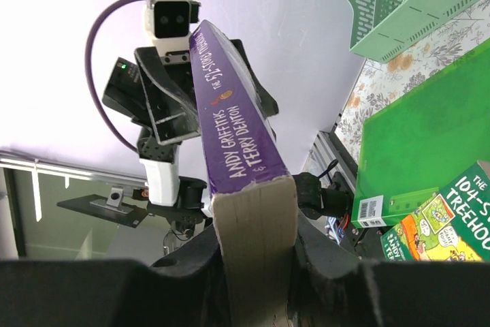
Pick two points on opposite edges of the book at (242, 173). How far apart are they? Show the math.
True size ≈ 2.3 cm
Edges: (208, 178), (285, 167)
Size in the image = √((285 - 208)² + (178 - 167)²) = 78 px
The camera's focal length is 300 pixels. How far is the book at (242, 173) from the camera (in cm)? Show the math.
Depth = focal length × true size / size in the image = 300 × 2.3 / 78 = 8.8 cm
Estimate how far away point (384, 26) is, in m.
0.526
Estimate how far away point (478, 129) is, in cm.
39.2
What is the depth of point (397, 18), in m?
0.501
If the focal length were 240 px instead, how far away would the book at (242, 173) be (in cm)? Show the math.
Depth = focal length × true size / size in the image = 240 × 2.3 / 78 = 7.1 cm
